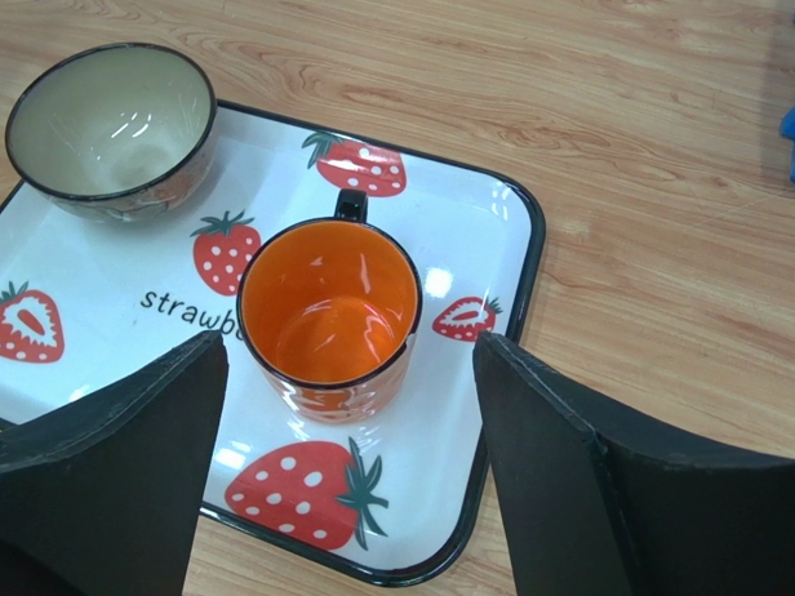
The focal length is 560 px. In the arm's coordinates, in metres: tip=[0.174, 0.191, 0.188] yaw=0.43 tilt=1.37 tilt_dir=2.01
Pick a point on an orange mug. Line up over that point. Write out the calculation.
Orange mug: at (329, 298)
Where the gripper would land: (362, 466)
Offset right in the picture ≈ -0.020 m
Offset up in the picture ≈ 0.098 m
Picture right, in the arm's axes = (cos(yaw), sin(yaw)) = (cos(0.43), sin(0.43)) = (0.909, 0.417)
Picture up, in the arm's axes = (-sin(yaw), cos(yaw)) = (-0.417, 0.909)
Move = offset right × picture right + offset up × picture up = -0.020 × (0.909, 0.417) + 0.098 × (-0.417, 0.909) = (-0.059, 0.081) m
New position = tip + move = (0.174, 0.191) + (-0.059, 0.081) = (0.115, 0.272) m
Length of the move = √((-0.059)² + 0.081²) = 0.100 m
Lined up already (within 0.02 m)? 0.100 ≥ 0.02, so no
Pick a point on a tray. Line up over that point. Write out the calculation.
Tray: at (109, 274)
Where the gripper would land: (362, 466)
Offset right in the picture ≈ -0.169 m
Offset up in the picture ≈ 0.124 m
Picture right, in the arm's axes = (cos(yaw), sin(yaw)) = (cos(0.43), sin(0.43)) = (0.909, 0.417)
Picture up, in the arm's axes = (-sin(yaw), cos(yaw)) = (-0.417, 0.909)
Move = offset right × picture right + offset up × picture up = -0.169 × (0.909, 0.417) + 0.124 × (-0.417, 0.909) = (-0.205, 0.042) m
New position = tip + move = (0.174, 0.191) + (-0.205, 0.042) = (-0.031, 0.233) m
Length of the move = √((-0.205)² + 0.042²) = 0.209 m
Lined up already (within 0.02 m)? 0.209 ≥ 0.02, so no
